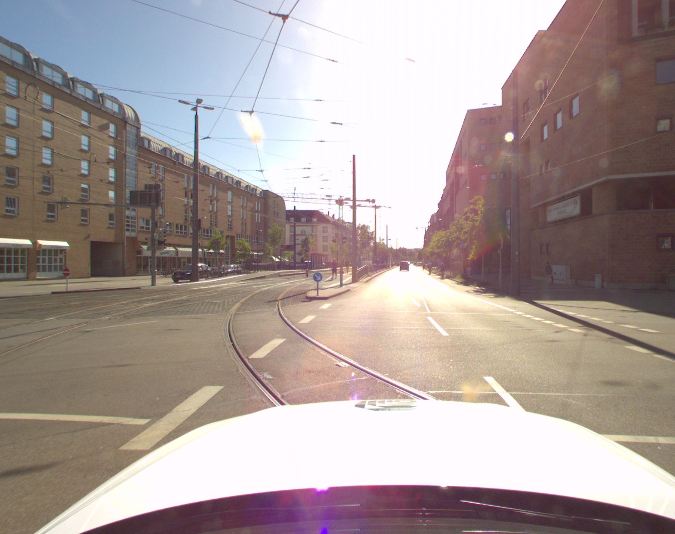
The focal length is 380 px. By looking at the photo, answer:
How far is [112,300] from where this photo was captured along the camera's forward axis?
1872 centimetres

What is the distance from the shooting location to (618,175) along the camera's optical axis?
65.2 ft

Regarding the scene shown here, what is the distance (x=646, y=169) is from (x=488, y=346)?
20.4m

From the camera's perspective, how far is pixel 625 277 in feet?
65.1

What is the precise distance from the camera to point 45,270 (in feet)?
139

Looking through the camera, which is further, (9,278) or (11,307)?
(9,278)

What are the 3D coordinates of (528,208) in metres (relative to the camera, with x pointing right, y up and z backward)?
(18.74, 5.60, -34.46)

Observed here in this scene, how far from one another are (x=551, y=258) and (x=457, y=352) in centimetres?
2627

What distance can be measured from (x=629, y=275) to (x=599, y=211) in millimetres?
4383

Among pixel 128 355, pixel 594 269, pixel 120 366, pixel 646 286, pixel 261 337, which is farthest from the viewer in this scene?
pixel 594 269

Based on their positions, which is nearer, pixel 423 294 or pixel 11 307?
pixel 11 307

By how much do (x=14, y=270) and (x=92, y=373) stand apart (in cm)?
4402

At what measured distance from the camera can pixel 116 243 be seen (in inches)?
2004

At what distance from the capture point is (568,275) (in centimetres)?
2469

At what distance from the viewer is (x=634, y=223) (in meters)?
19.6

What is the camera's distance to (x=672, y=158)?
738 inches

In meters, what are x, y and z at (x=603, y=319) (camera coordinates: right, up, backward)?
(7.95, -1.55, -10.36)

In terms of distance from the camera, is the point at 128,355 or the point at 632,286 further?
the point at 632,286

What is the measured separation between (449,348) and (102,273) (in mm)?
55519

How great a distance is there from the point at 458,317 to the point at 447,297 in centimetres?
745

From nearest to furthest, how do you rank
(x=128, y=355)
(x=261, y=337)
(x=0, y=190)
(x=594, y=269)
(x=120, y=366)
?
(x=120, y=366), (x=128, y=355), (x=261, y=337), (x=594, y=269), (x=0, y=190)

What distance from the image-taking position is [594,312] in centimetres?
1220

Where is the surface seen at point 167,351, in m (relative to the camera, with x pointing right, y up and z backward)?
(-3.03, -1.51, -7.33)
